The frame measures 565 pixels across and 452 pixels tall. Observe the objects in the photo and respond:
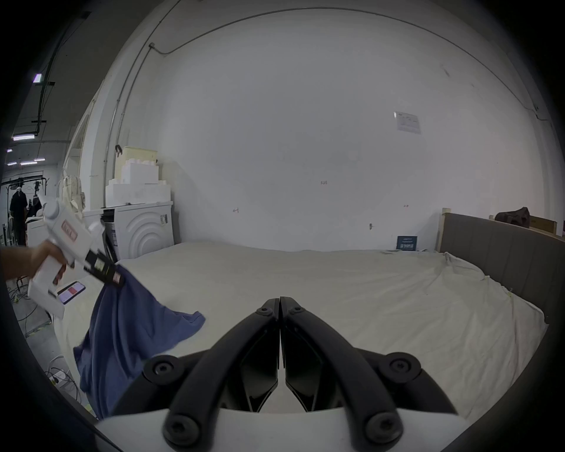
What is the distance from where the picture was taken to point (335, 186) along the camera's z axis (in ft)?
3.467

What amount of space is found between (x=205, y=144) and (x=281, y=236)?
3.221 ft

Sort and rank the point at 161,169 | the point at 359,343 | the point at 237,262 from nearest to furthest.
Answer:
the point at 359,343, the point at 237,262, the point at 161,169

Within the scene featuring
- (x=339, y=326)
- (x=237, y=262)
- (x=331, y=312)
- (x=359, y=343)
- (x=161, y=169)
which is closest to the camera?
(x=359, y=343)

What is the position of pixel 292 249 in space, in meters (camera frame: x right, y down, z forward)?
(0.068, 0.165, 1.180)

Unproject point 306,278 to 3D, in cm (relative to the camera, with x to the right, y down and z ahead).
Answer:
(10.1, 22.1, 69.0)

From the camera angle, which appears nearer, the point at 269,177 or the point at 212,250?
the point at 212,250

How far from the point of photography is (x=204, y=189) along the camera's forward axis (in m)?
1.266

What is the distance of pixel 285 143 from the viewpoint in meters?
1.074

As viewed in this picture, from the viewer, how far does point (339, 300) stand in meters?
0.512

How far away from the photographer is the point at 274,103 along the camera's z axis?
1.032m

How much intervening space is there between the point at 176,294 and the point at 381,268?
915 mm

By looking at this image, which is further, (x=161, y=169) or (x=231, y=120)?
(x=161, y=169)

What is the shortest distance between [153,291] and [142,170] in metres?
0.982

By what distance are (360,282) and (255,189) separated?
2.954ft

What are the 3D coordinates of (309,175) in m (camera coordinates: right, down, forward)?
(0.180, -0.343, 1.079)

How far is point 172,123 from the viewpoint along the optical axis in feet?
4.099

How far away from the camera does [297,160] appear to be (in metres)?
1.079

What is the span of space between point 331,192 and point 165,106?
1990 millimetres

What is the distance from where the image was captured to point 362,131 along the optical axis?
0.951 metres

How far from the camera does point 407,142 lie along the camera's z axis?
886mm

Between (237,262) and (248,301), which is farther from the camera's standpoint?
(237,262)

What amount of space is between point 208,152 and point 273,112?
24.00 inches
